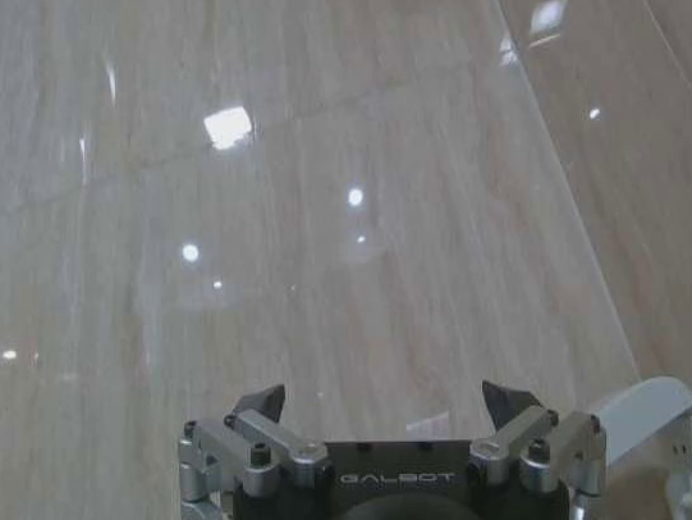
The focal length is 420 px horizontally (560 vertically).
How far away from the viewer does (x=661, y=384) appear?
400mm

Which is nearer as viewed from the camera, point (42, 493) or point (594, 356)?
point (594, 356)

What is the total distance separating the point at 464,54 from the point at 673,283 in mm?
432

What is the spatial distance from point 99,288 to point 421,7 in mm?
668

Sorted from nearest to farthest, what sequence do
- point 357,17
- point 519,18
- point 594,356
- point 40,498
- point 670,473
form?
point 670,473, point 594,356, point 40,498, point 519,18, point 357,17

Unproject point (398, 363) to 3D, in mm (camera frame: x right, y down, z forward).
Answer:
(72, 103, 554)

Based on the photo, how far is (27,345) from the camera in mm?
670

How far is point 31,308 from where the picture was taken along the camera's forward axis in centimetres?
69.4

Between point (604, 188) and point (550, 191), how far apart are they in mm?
70

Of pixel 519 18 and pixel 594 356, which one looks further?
pixel 519 18

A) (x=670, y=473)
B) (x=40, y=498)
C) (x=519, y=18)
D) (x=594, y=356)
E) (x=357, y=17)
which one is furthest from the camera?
(x=357, y=17)

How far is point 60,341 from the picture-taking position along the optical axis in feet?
2.170

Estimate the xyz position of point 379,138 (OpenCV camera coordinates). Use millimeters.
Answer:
(58, -151, 697)

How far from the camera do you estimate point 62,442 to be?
59.8 centimetres

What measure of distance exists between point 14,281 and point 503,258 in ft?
2.572

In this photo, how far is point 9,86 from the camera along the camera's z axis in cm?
88.4

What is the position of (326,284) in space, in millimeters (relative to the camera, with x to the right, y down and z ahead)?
(-26, 27, 615)

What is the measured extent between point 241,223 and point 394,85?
0.318 meters

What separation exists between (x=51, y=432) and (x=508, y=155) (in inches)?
28.88

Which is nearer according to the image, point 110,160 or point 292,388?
point 292,388

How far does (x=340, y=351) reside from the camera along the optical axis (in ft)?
1.883

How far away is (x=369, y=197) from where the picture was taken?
2.160 feet

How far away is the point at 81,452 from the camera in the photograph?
587 millimetres
